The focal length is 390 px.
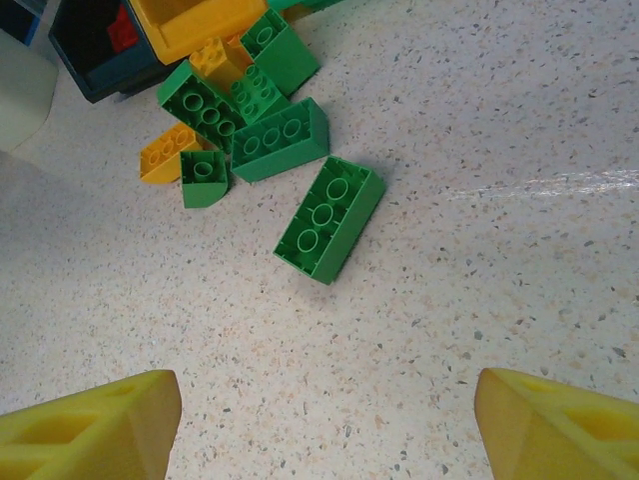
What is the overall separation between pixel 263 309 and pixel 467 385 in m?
0.123

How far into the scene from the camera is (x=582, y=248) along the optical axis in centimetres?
16.2

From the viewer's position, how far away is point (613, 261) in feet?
0.508

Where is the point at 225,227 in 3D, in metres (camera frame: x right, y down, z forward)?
(-0.068, -0.012, 0.278)

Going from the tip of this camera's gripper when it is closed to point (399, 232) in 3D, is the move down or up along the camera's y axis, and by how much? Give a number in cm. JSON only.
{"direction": "up", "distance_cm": 4.1}

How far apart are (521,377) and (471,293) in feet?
0.329

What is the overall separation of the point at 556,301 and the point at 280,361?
0.141 metres

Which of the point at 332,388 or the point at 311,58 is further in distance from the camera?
the point at 311,58

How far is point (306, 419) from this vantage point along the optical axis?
201 mm

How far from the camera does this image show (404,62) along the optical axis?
24.1 centimetres

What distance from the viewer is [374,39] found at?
0.854ft

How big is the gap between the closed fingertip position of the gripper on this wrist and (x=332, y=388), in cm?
11.3

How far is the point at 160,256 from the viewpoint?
1.008 ft

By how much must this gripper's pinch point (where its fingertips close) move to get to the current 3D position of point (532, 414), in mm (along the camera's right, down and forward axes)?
(37, -4, -23)

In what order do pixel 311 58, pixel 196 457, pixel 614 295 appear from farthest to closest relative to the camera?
pixel 311 58 → pixel 196 457 → pixel 614 295

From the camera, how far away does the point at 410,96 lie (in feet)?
0.757

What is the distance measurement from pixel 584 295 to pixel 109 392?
16.9 cm

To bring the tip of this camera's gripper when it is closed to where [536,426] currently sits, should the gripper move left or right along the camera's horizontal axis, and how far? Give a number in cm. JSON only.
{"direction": "right", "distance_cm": 3.7}

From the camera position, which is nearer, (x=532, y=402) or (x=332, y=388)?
(x=532, y=402)

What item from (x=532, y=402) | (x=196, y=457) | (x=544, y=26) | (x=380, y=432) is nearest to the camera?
(x=532, y=402)

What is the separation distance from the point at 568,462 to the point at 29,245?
20.79 inches

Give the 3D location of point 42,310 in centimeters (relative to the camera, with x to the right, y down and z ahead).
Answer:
(-27.2, 6.5, 37.8)

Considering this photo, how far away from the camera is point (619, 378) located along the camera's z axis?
0.143m

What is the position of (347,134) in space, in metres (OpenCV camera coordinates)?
(0.017, -0.069, 0.246)

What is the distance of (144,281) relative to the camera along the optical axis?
308 millimetres

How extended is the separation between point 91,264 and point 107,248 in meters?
0.024

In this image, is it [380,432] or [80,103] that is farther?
[80,103]
